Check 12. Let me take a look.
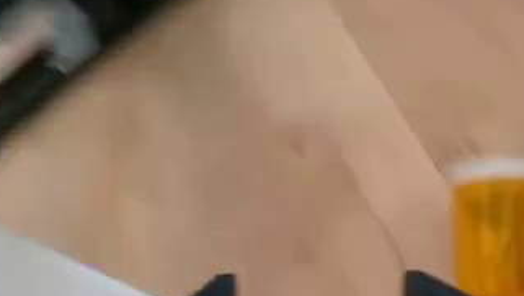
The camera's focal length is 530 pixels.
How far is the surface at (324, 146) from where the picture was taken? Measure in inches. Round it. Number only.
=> 15
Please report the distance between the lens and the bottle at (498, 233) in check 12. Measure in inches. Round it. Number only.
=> 10
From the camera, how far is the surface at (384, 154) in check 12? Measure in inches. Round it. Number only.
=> 14
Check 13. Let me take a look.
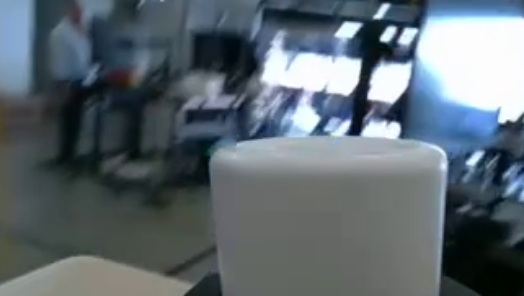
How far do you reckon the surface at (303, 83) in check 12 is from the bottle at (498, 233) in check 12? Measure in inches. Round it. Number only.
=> 8
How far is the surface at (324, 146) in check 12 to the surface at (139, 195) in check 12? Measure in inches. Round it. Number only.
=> 7
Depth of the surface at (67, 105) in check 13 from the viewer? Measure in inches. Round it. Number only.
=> 153
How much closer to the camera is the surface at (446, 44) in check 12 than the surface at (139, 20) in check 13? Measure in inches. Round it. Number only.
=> 152
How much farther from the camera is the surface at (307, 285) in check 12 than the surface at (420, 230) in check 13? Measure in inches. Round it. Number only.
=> 10
